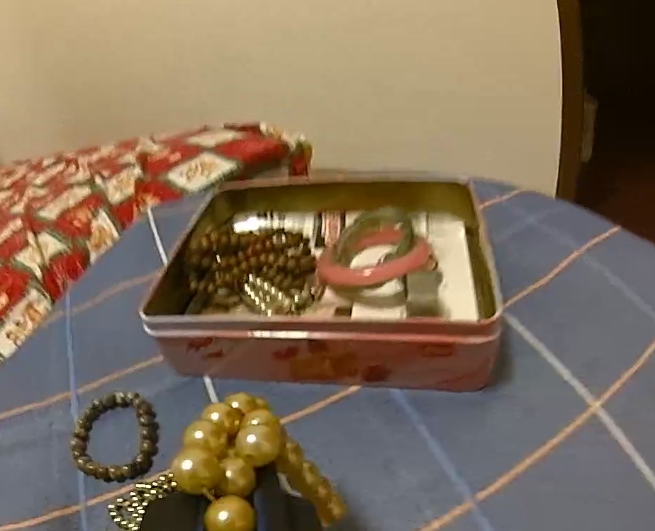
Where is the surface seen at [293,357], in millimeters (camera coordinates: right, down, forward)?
(-18, 48, 226)

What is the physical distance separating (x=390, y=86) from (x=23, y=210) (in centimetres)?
113.8

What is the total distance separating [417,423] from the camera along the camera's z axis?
0.684ft

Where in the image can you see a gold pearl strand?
(232, 465)

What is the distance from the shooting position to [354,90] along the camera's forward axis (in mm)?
1392

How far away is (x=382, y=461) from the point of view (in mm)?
193

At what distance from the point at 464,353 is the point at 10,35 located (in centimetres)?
255.4

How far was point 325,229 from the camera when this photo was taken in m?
0.346

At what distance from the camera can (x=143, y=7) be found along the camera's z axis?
1.404 metres

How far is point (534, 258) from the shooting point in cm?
29.5

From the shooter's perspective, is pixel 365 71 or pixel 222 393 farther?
pixel 365 71

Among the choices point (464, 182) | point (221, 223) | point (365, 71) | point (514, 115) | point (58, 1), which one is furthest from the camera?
point (58, 1)

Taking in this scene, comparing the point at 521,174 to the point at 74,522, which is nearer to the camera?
the point at 74,522

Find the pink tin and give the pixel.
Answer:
[328, 359]

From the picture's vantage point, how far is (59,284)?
364 millimetres

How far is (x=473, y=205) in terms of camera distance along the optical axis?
0.293 meters

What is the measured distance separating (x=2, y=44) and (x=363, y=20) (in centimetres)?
192.0

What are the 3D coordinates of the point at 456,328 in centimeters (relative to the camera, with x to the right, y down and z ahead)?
(6.2, 2.7, 19.9)

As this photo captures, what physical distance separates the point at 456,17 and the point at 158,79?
118.9 centimetres
